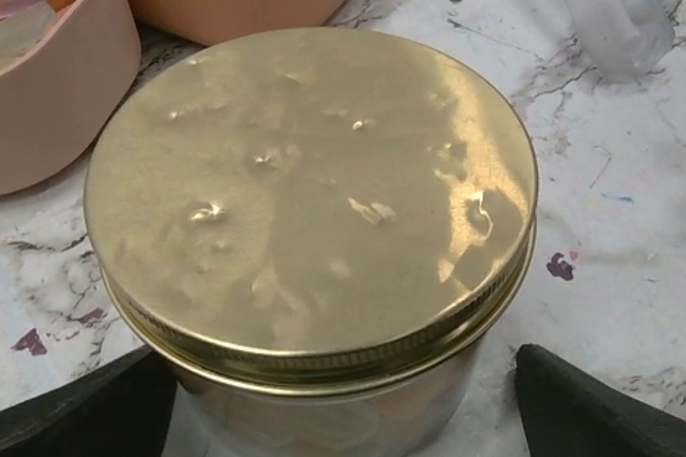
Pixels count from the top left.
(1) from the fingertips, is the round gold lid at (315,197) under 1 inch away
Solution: No
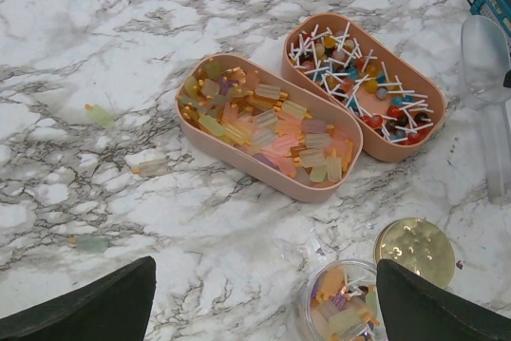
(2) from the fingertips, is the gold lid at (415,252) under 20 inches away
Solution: Yes
